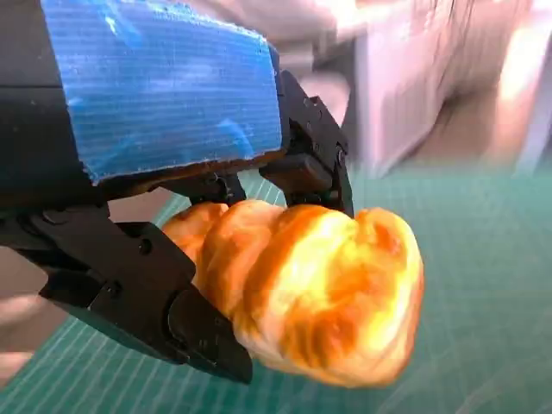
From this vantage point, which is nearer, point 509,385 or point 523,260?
point 509,385

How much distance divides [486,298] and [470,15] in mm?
1128

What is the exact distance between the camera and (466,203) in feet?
0.920

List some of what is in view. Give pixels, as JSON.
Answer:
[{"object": "bread", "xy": [303, 293]}]

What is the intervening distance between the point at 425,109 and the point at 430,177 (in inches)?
31.61

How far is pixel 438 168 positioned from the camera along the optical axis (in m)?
0.334

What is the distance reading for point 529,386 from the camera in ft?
0.505

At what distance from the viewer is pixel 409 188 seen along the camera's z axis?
1.022 feet

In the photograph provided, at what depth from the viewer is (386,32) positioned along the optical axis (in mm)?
745

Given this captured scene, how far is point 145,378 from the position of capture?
183mm

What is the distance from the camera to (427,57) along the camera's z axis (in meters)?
0.923

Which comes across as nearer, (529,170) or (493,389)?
(493,389)

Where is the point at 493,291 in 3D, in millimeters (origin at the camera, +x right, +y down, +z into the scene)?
(131, 49, 201)

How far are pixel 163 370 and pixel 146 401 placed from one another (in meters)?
0.018

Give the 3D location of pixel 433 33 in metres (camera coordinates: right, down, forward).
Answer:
(0.429, -0.477, 0.907)

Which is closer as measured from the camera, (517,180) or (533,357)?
(533,357)

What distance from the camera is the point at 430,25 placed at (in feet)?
2.909
